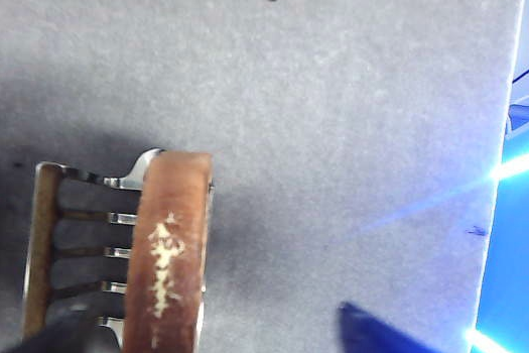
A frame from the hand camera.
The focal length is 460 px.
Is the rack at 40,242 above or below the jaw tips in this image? above
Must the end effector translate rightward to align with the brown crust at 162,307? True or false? false
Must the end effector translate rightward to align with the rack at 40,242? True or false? false
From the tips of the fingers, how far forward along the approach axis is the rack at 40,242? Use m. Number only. 0.098
